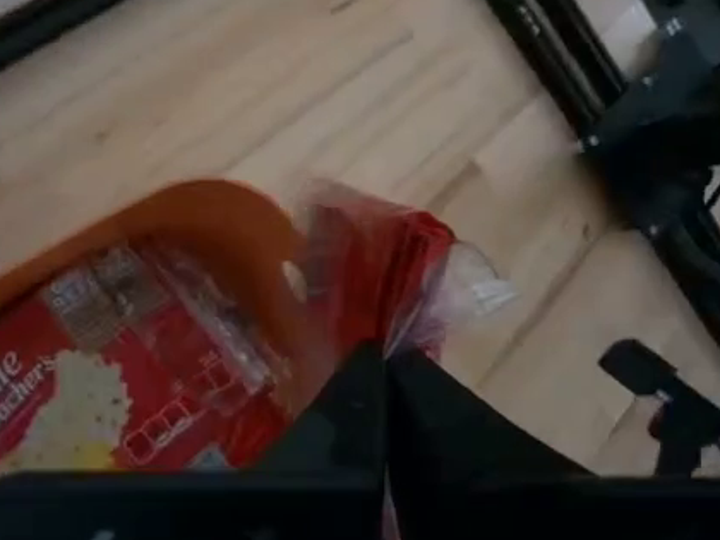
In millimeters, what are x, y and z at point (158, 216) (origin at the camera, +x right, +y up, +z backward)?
(-101, 27, -274)

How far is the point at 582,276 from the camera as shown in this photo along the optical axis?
522 millimetres

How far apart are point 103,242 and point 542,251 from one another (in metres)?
0.375

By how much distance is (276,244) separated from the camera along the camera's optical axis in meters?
0.294

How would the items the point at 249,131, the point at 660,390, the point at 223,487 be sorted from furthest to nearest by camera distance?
1. the point at 249,131
2. the point at 660,390
3. the point at 223,487

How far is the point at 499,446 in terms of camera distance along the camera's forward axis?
0.215 ft

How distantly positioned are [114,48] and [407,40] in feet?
0.767

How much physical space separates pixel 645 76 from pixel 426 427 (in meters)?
0.608

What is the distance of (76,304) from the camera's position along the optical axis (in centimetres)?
26.5

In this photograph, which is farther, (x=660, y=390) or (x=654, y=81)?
(x=654, y=81)

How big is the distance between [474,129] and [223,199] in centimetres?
28.2

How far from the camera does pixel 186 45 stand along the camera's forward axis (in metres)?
0.387

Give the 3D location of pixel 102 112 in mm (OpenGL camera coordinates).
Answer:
(-170, 104, -358)

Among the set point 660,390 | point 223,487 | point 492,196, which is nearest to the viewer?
point 223,487

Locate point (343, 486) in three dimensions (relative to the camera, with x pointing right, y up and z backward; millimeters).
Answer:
(-1, -14, -35)

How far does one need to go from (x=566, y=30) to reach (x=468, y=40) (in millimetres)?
110

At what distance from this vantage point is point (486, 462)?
62mm

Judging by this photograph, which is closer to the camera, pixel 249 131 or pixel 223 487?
pixel 223 487

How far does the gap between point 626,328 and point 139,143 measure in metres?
0.460

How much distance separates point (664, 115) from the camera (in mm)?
533

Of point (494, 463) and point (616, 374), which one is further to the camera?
point (616, 374)

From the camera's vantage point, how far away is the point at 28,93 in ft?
1.114

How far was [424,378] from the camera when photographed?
88 mm
